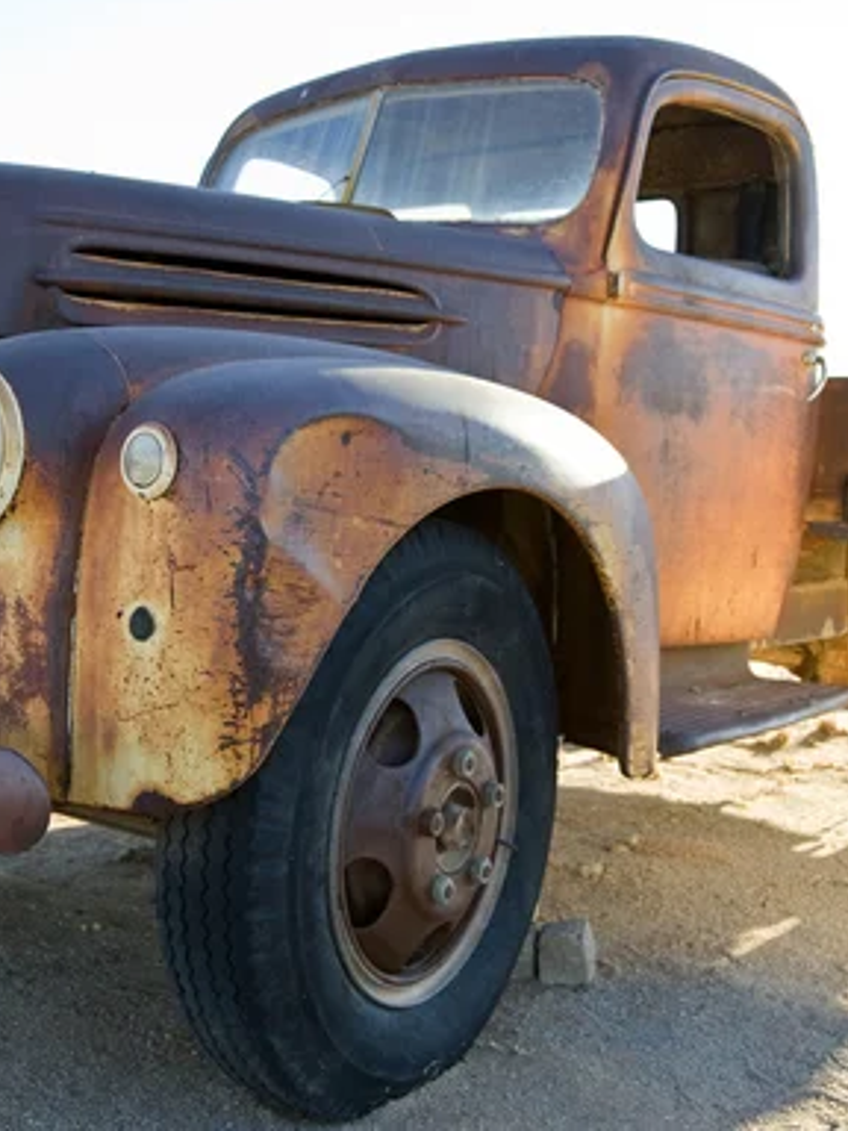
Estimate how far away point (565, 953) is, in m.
3.225
